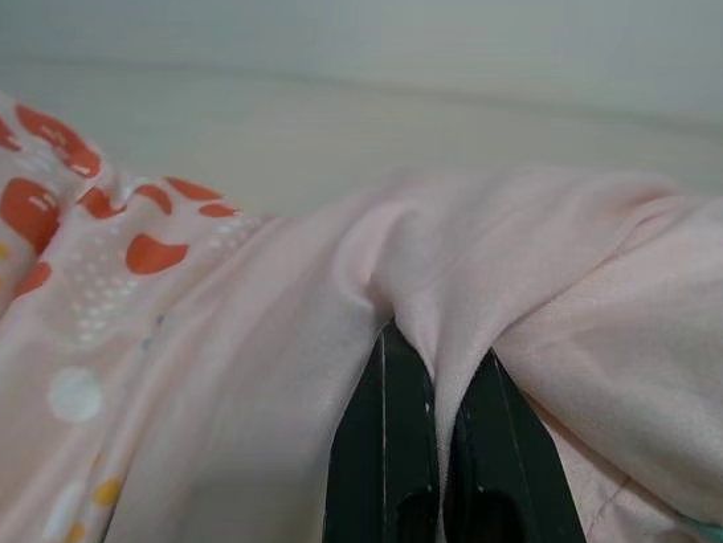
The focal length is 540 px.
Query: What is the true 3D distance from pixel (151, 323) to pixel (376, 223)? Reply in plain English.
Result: Measured in 3D, the distance from pixel (151, 323) to pixel (376, 223) is 0.095 m.
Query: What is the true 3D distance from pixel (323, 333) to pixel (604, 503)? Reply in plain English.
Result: Measured in 3D, the distance from pixel (323, 333) to pixel (604, 503) is 0.060 m.
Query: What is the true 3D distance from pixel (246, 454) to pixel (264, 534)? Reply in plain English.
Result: Measured in 3D, the distance from pixel (246, 454) to pixel (264, 534) is 0.018 m.
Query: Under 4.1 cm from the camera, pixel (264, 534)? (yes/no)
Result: No
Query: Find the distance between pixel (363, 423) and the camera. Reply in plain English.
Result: Pixel (363, 423) is at a depth of 0.076 m.
